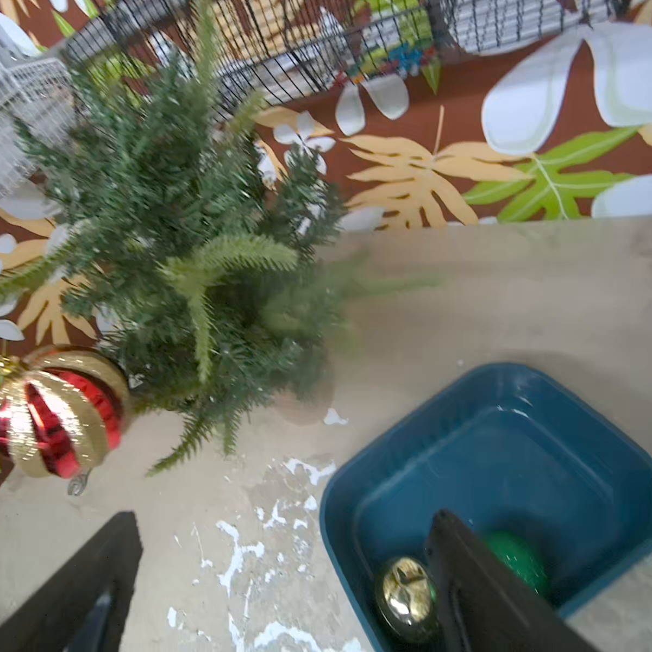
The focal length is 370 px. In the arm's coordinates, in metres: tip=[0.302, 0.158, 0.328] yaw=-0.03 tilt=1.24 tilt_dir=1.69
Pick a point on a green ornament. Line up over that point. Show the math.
Green ornament: pixel (508, 546)
Spot straight below the gripper: (424, 637)
Offset right in the image ≈ 0.076 m
Offset up in the image ≈ 0.050 m
Image right, in the arm's axes = (cos(yaw), sin(yaw)) = (cos(-0.03), sin(-0.03)) = (1.000, -0.030)
Image up, in the arm's axes = (-sin(yaw), cos(yaw)) = (0.030, 1.000)
Move = offset right × image right + offset up × image up = 0.076 × (1.000, -0.030) + 0.050 × (0.030, 1.000) = (0.077, 0.048) m
New position = tip + move = (0.302, 0.158) + (0.077, 0.048) = (0.379, 0.206) m
Distance to move = √(0.077² + 0.048²) = 0.091 m
Lined up before the move (within 0.02 m)? 0.091 ≥ 0.02, so no
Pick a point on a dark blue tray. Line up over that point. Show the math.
Dark blue tray: pixel (505, 451)
Spot straight below the gripper: (424, 637)
Offset right in the image ≈ 0.105 m
Offset up in the image ≈ 0.135 m
Image right, in the arm's axes = (cos(yaw), sin(yaw)) = (cos(-0.03), sin(-0.03)) = (1.000, -0.030)
Image up, in the arm's axes = (-sin(yaw), cos(yaw)) = (0.030, 1.000)
Move = offset right × image right + offset up × image up = 0.105 × (1.000, -0.030) + 0.135 × (0.030, 1.000) = (0.109, 0.132) m
New position = tip + move = (0.302, 0.158) + (0.109, 0.132) = (0.411, 0.290) m
Distance to move = √(0.109² + 0.132²) = 0.171 m
Lined up before the move (within 0.02 m)? 0.171 ≥ 0.02, so no
